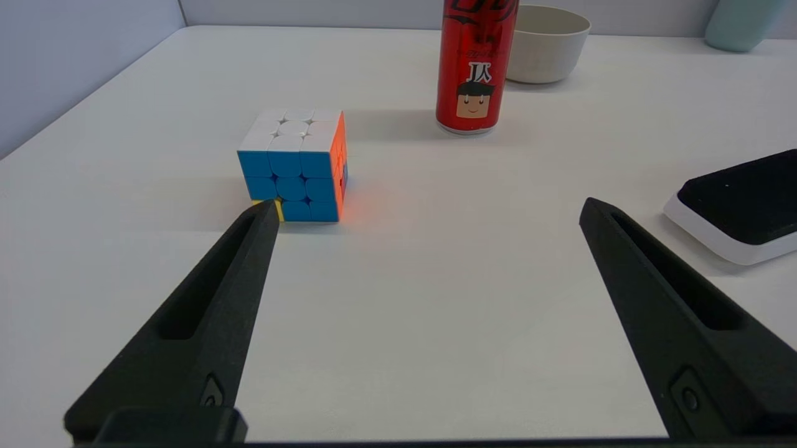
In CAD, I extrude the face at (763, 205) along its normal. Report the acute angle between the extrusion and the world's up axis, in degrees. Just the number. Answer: 6
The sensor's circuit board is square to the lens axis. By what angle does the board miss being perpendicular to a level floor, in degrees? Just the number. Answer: 42
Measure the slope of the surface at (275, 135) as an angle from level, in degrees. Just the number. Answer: 1
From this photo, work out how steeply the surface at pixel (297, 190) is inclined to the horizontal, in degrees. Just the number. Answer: 89
